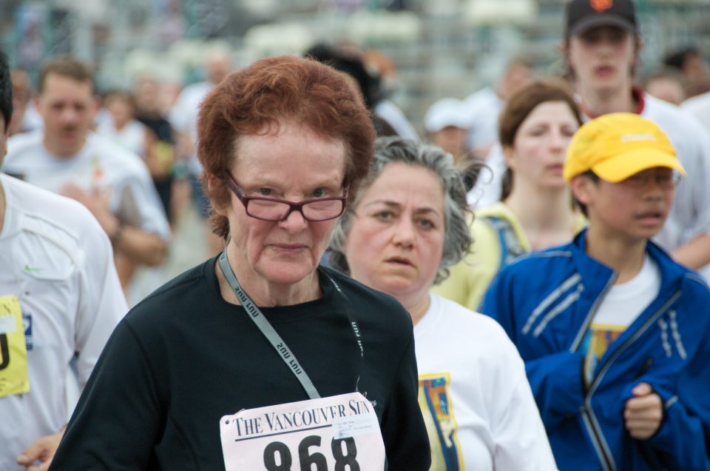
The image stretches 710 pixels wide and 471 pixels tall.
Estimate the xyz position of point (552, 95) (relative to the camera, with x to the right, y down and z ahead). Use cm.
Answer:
(104, -73, 1187)

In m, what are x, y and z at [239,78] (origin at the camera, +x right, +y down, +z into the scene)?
(-0.28, -0.38, 5.48)

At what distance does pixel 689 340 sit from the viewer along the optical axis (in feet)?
27.6

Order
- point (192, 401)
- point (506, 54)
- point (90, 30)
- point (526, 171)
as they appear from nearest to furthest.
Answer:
point (192, 401) < point (526, 171) < point (506, 54) < point (90, 30)

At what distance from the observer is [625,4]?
12484mm

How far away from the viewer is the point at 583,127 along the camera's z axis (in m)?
9.51

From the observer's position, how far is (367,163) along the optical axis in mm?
5762

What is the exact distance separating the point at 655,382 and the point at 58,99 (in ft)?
25.0

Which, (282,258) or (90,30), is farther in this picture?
(90,30)

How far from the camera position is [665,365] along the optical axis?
834 cm

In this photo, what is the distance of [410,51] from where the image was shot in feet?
174

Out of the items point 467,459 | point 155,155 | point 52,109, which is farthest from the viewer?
point 155,155

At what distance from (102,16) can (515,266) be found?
69.9 metres

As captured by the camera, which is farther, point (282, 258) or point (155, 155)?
point (155, 155)

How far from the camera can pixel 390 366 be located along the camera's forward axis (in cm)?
579

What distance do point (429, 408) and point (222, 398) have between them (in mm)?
2008

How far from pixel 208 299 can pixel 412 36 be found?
158ft

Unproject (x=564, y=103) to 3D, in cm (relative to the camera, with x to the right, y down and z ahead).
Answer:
(110, -69, 1185)

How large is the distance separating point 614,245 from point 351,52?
7.53 metres

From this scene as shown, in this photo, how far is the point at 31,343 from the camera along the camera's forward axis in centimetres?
753

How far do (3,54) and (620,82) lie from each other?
16.0ft

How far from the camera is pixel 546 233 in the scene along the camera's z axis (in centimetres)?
1131
